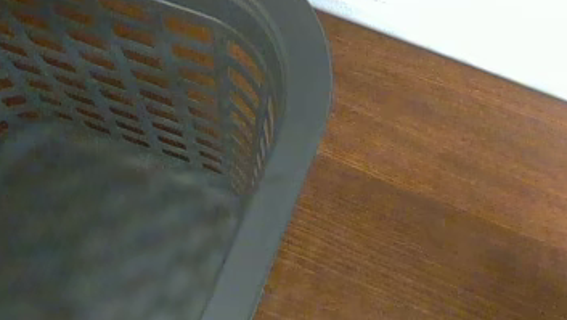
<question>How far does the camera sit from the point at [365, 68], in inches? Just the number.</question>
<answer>20.6</answer>
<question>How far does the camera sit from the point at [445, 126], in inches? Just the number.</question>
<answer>19.8</answer>
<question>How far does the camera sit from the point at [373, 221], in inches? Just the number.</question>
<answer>18.6</answer>
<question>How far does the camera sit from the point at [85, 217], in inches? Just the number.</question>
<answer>17.6</answer>
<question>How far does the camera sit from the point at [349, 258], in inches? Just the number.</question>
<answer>18.2</answer>
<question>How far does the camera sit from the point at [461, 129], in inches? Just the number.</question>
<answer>19.8</answer>
